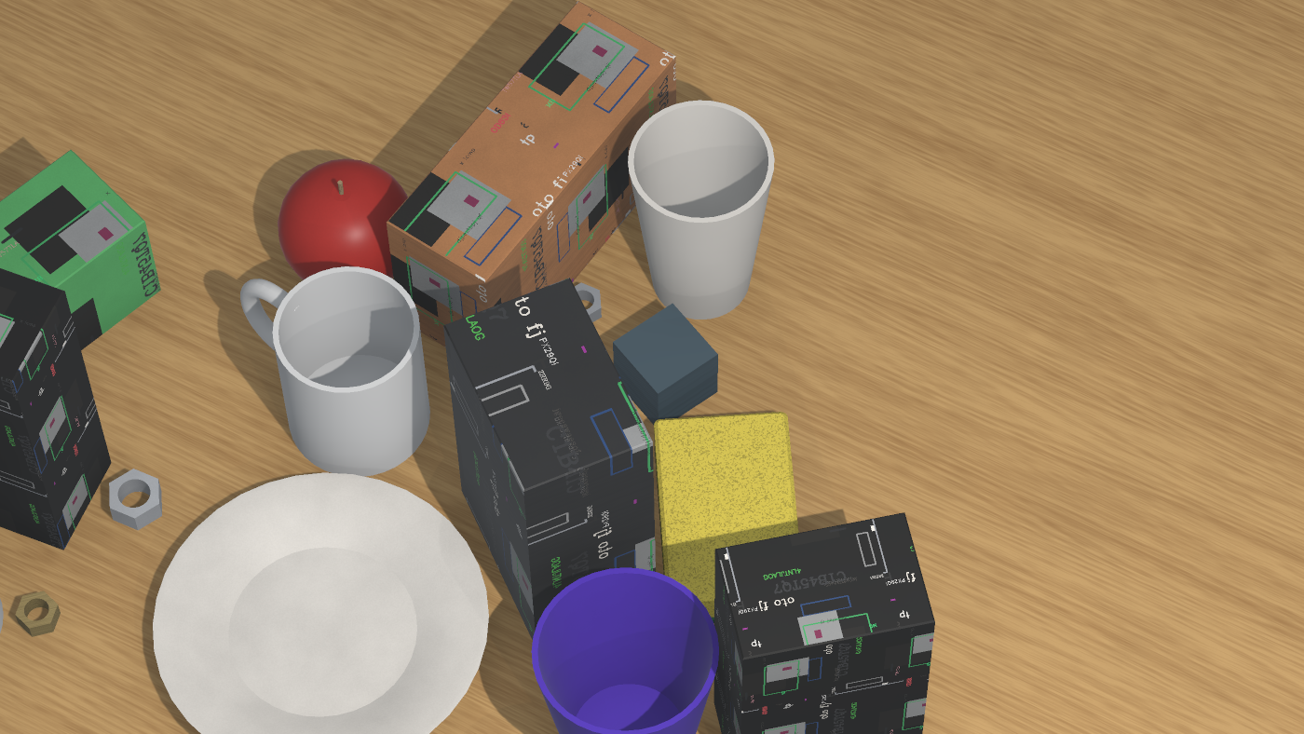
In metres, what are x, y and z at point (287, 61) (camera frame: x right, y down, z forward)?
(-0.204, -0.170, 2.178)

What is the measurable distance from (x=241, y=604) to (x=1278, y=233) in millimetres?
594

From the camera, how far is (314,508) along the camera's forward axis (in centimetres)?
202.1

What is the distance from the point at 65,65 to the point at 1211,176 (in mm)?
639

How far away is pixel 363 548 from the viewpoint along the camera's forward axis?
2017mm

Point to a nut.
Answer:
(129,486)

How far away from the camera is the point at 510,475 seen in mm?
1864

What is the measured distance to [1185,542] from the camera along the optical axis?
6.624 ft

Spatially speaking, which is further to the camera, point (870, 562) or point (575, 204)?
point (575, 204)

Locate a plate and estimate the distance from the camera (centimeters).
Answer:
(320, 612), 200.0 centimeters

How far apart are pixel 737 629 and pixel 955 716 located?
8.09 inches

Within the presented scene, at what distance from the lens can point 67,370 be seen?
1.94 m

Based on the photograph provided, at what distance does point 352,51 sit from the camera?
218.1cm

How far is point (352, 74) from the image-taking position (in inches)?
85.56

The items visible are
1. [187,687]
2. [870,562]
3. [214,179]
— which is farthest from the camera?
[214,179]

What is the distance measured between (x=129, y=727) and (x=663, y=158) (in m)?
0.40

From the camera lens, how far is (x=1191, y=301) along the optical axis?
6.865 ft

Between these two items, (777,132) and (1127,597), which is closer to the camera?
(1127,597)

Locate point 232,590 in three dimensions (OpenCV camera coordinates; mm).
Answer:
(-216, 115, 2004)
